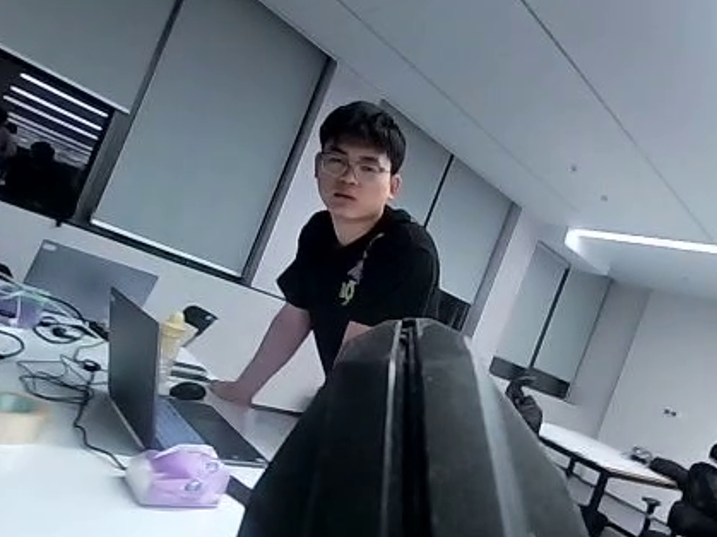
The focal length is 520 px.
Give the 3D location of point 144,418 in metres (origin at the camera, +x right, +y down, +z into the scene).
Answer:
(-0.370, 0.262, 0.916)

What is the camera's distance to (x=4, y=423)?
762mm

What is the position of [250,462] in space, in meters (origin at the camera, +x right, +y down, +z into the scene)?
(-0.205, 0.373, 0.987)

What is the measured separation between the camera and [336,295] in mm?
1284

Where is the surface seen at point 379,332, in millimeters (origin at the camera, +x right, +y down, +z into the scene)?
(4, 11, 88)

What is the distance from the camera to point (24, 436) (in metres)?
0.782

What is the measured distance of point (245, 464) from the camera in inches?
38.56

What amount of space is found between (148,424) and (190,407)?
29.4 centimetres

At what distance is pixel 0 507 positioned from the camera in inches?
24.18

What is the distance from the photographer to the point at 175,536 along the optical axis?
0.677m

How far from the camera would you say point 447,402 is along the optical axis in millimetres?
68

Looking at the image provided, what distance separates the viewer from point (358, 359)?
7.8cm

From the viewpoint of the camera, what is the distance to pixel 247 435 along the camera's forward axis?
3.732 ft
